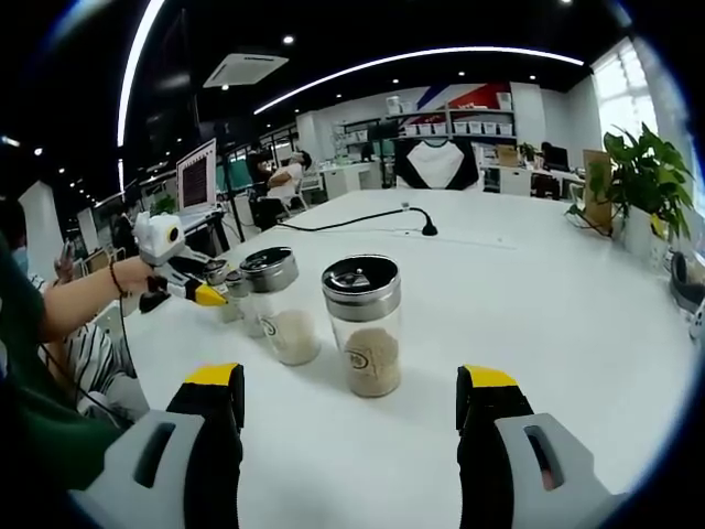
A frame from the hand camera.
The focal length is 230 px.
depth from camera for pixel (199, 401)
(Unit: centimeters)
Answer: 6 centimetres
From where the camera is, is pixel (196, 206) the more distant one compared to pixel (466, 239)?
Answer: yes
From pixel (196, 206), how far is pixel (466, 239), in centimeters?
Answer: 85 centimetres
How far apart, point to point, are pixel (225, 140) and pixel (199, 401), in centimeters?
Answer: 211 centimetres
Is pixel (225, 140) more distant from the camera than 300 centimetres?
Answer: no
How far away from the viewer does pixel (166, 308) sit, in centimeters?
Answer: 38 centimetres
